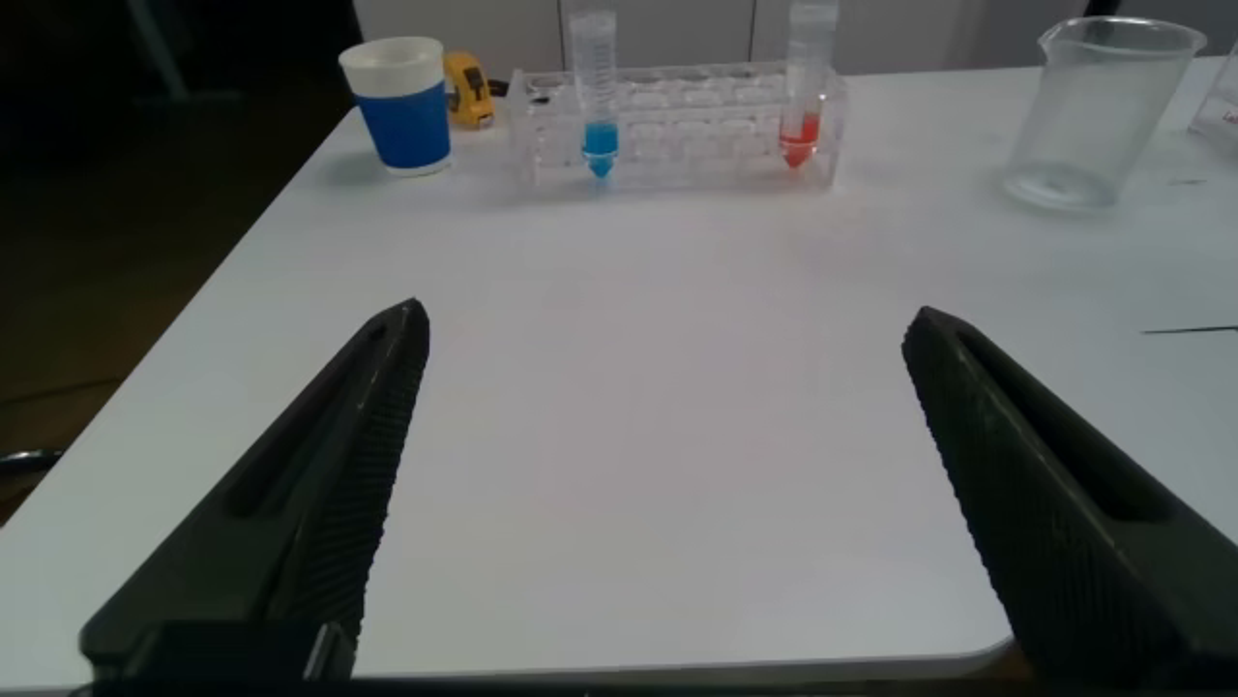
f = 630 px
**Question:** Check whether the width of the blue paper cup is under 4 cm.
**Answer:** No

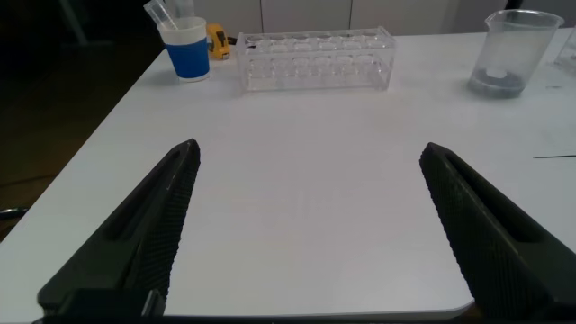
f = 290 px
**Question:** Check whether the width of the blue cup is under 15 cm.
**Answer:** Yes

